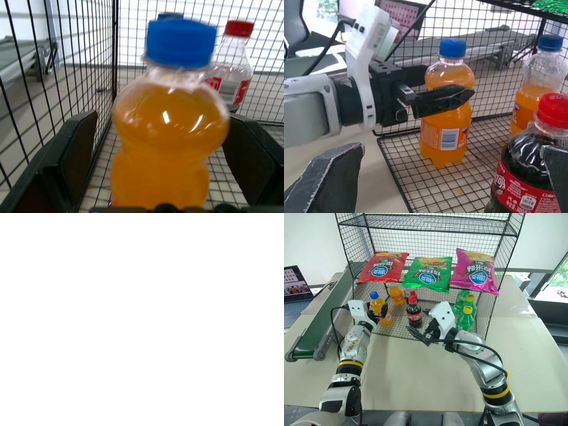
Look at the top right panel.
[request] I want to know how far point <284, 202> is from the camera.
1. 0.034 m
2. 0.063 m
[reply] 2
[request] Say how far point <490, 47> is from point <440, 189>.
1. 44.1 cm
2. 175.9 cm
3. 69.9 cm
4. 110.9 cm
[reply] 1
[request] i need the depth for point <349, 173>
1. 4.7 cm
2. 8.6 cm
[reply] 2
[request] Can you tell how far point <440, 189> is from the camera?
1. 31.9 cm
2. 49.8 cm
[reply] 1
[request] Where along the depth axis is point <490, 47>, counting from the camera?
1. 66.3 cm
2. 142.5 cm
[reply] 1
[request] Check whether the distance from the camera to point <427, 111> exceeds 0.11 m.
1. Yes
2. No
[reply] 1
